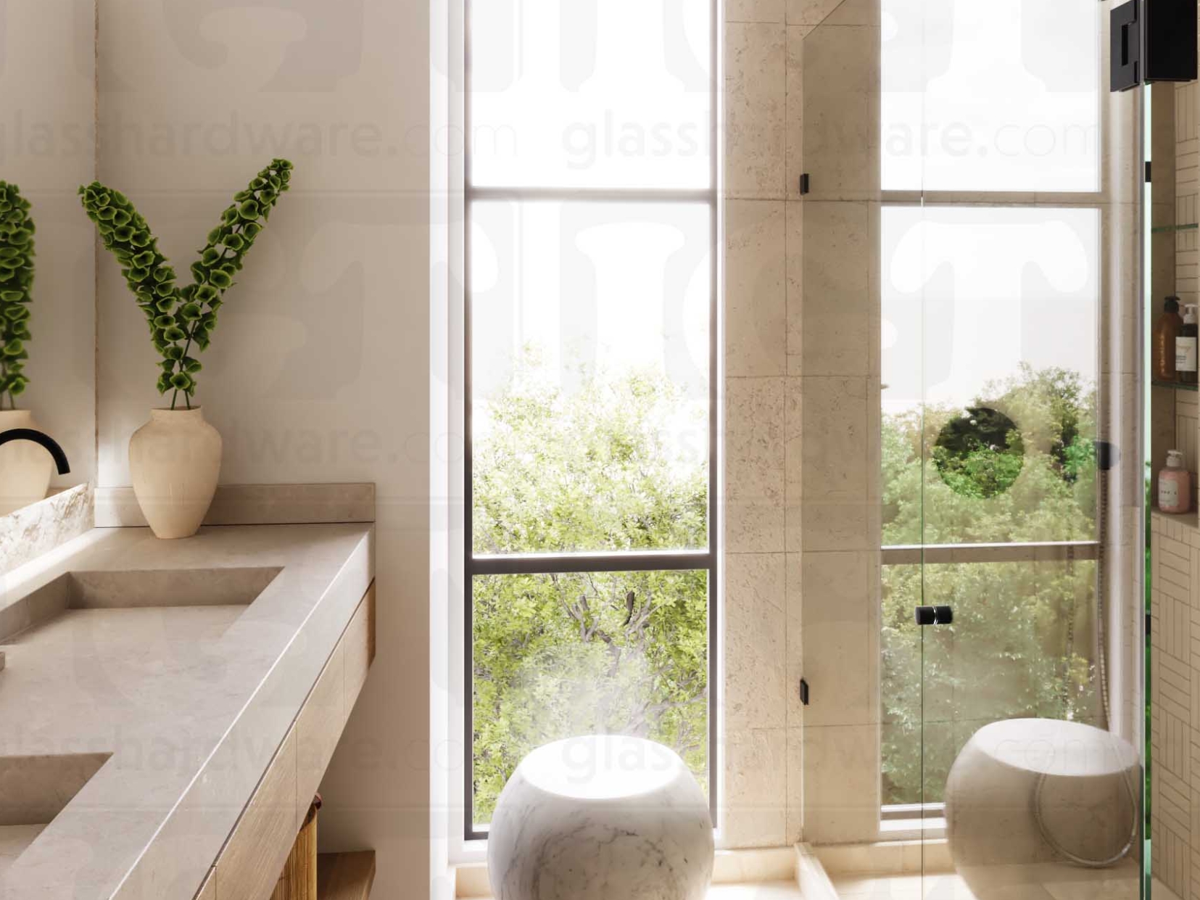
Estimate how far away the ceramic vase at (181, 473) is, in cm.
218.8
